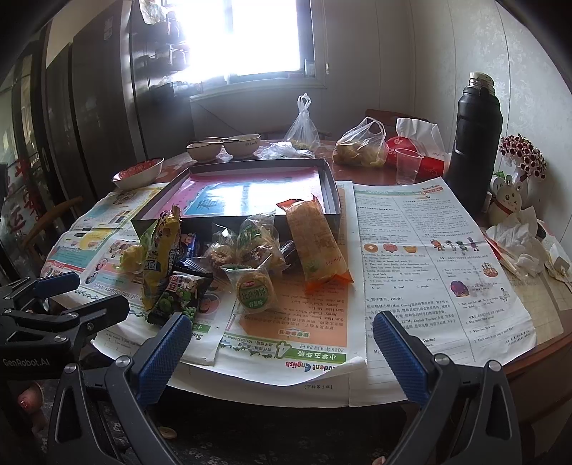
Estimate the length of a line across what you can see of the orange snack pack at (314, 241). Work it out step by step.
True size: about 8.9 cm
Edges: (300, 199), (328, 280)
Size in the image = sqrt((328 - 300)^2 + (280 - 199)^2) = 86 px
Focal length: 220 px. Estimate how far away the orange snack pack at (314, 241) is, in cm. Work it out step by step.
Distance = focal length * true size / size in the image = 220 * 8.9 / 86 = 22.8 cm
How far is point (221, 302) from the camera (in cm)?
20.8
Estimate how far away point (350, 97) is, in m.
1.106
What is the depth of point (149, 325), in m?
0.179
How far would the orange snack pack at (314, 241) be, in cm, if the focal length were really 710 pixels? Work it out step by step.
Distance = focal length * true size / size in the image = 710 * 8.9 / 86 = 73.5 cm
